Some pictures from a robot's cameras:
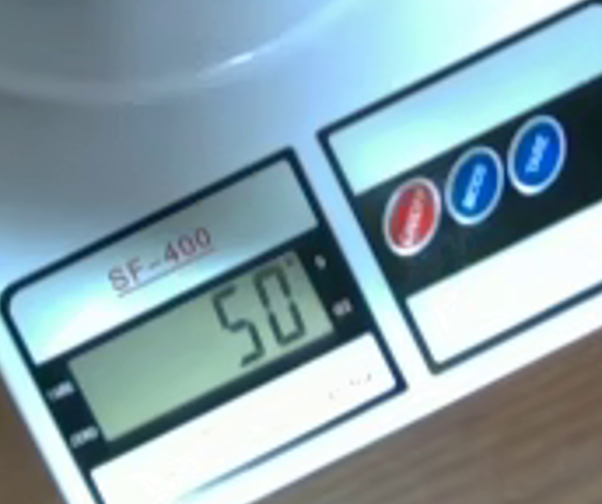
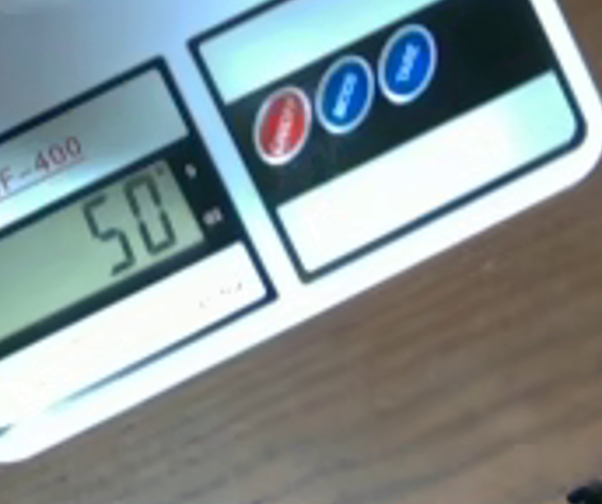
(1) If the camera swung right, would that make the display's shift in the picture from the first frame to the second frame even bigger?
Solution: Yes.
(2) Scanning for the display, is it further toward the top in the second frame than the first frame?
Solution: Yes.
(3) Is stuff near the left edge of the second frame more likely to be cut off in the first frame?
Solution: No.
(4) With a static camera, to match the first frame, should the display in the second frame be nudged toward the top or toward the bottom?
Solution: Toward the bottom.
